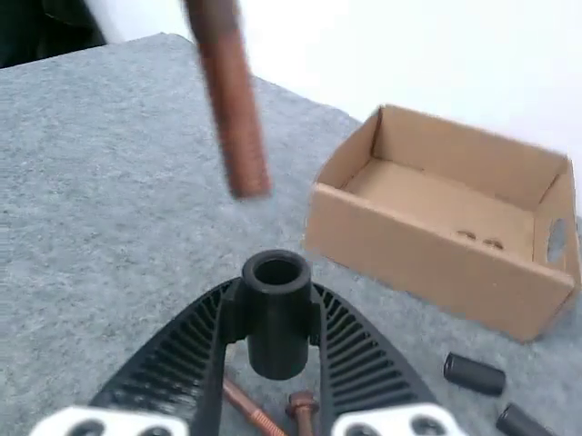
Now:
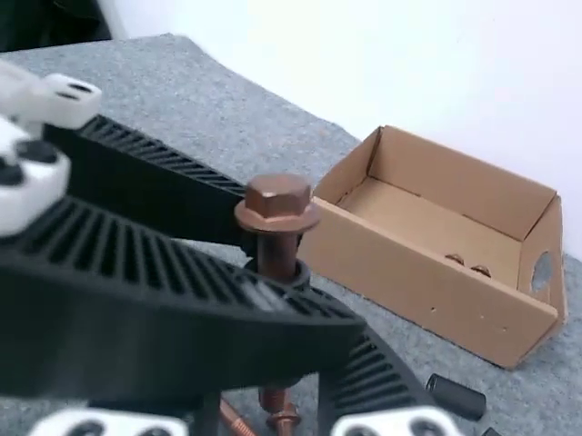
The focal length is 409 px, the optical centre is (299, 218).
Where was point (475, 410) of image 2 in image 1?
[494, 386]
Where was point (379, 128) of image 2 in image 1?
[380, 108]
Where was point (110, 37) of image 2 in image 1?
[104, 42]
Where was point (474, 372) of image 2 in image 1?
[492, 347]
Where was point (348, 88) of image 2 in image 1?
[346, 70]
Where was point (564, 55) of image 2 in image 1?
[564, 15]
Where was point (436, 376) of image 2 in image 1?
[453, 355]
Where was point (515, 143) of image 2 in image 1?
[520, 110]
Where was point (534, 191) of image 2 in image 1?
[543, 158]
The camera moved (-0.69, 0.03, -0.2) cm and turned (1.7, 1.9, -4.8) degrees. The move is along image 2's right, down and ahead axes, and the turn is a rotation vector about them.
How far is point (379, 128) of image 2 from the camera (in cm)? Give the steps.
Same point in image 1: (380, 108)
Lens distortion: small
Without the rotation = (380, 108) rotated by (-1.7, -1.9, 4.8) degrees = (374, 128)
Shift in x = 374 - 379 = -5 px, too small to triangulate
Depth ≈ 45.6 cm
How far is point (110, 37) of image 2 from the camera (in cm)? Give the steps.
Same point in image 1: (104, 42)
Lens distortion: small
Without the rotation = (104, 42) rotated by (-1.7, -1.9, 4.8) degrees = (105, 37)
Shift in x = 105 - 110 = -5 px, too small to triangulate
Depth ≈ 84.6 cm
